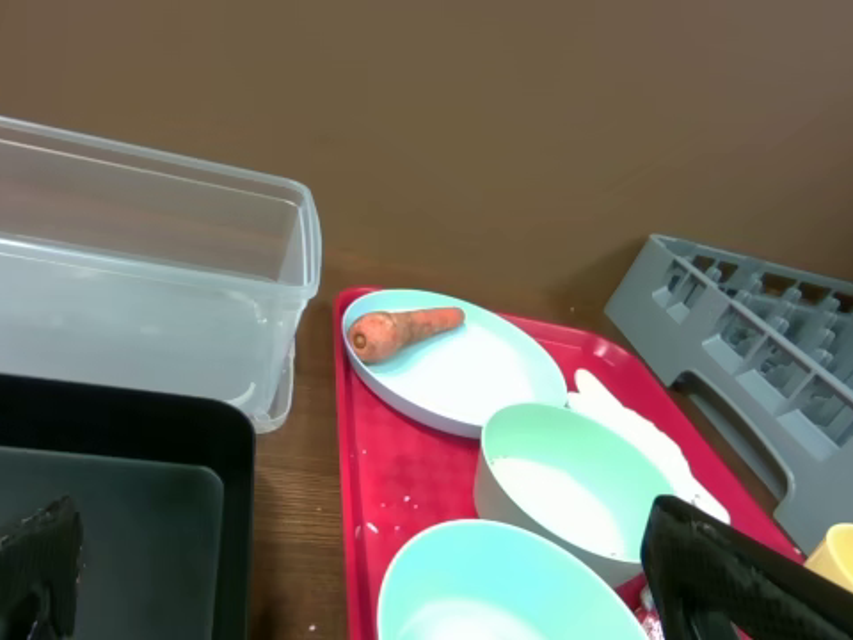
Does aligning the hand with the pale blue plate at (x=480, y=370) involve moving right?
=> yes
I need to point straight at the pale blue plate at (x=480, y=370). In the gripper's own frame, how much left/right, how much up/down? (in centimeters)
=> 9.2 centimeters to the right, 17.3 centimeters down
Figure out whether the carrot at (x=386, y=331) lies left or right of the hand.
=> right
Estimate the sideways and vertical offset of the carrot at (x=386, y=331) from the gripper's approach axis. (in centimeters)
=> 1.3 centimeters to the right, 12.1 centimeters down
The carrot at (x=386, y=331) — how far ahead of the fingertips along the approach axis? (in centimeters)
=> ~30.7 centimeters
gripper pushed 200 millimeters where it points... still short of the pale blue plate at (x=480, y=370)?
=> yes
